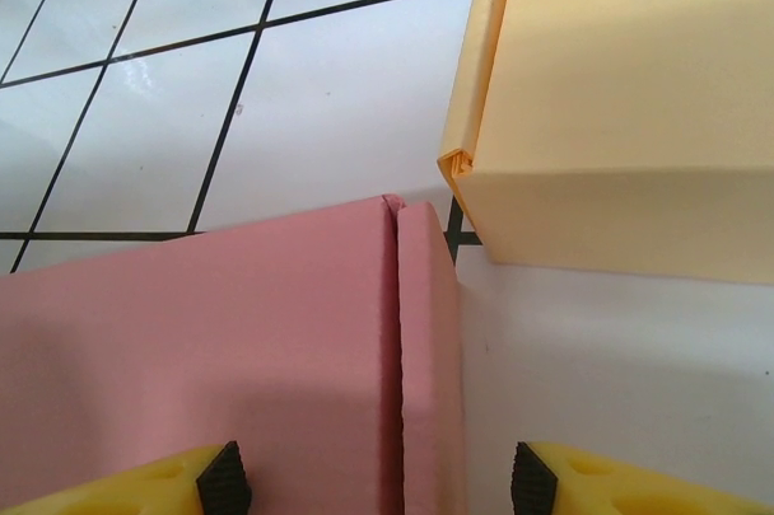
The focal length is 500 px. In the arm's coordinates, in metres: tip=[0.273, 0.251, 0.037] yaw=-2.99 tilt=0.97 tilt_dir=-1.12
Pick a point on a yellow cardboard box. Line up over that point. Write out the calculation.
Yellow cardboard box: pixel (621, 103)
Where the gripper would land: (377, 471)
Error right in the image: about 0.054 m
Error up in the image: about 0.057 m
Image right, in the arm's axes = (cos(yaw), sin(yaw)) = (cos(-2.99), sin(-2.99)) = (-0.989, -0.151)
Image up, in the arm's axes = (-sin(yaw), cos(yaw)) = (0.151, -0.989)
Move = error right * image right + error up * image up = 0.054 * (-0.989, -0.151) + 0.057 * (0.151, -0.989) = (-0.045, -0.065) m
New position = tip + move = (0.273, 0.251) + (-0.045, -0.065) = (0.228, 0.186) m
Length of the move = sqrt((-0.045)^2 + (-0.065)^2) = 0.079 m
Lined up before moving (within 0.02 m)? 0.079 >= 0.02, so no
